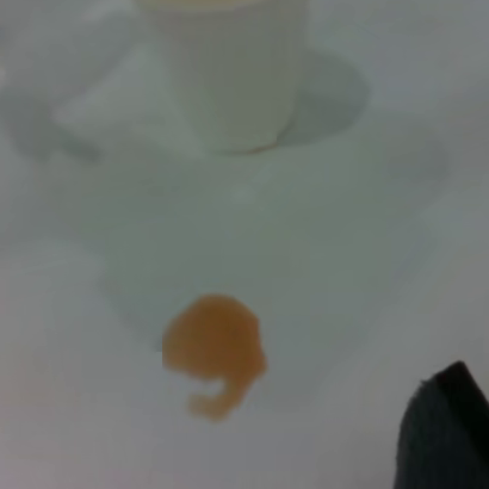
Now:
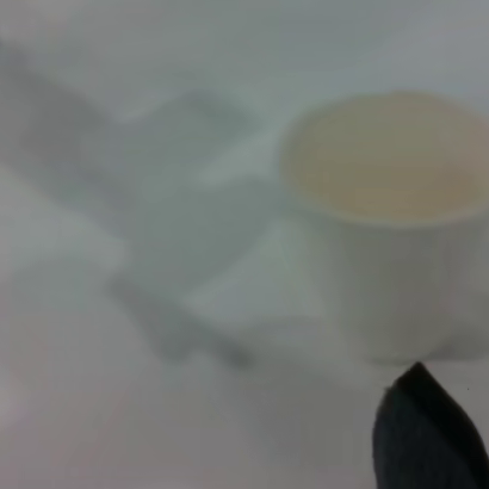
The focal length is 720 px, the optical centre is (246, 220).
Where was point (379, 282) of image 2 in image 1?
[210, 68]
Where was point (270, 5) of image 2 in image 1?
out of view
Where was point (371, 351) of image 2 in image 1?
[227, 145]
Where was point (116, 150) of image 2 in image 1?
[19, 3]
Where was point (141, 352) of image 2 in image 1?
[37, 160]
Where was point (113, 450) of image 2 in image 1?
[12, 231]
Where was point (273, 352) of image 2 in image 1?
[148, 153]
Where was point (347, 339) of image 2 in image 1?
[207, 137]
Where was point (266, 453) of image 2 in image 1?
[137, 225]
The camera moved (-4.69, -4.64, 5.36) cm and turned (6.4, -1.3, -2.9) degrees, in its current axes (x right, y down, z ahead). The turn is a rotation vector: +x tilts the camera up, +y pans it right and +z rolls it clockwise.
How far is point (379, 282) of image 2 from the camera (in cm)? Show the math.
In image 1: (210, 68)
Lens distortion: small
Without the rotation = (210, 68) rotated by (-6.4, 1.3, 2.9) degrees = (232, 149)
Shift in x = 232 - 379 = -147 px
Pixels from centre = 232 - 246 = -14 px
Depth = (focal length × move right - pixels from centre × move ahead) / shift = (720 × (-4.69) - (-14) × 5.36) / (-147) = (-3376.8 - (-75.04)) / (-147) = -3301.76 / (-147) = 22.5 cm
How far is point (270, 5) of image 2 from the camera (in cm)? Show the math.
In image 1: out of view, so can't triangulate
Depth ≈ 46.8 cm
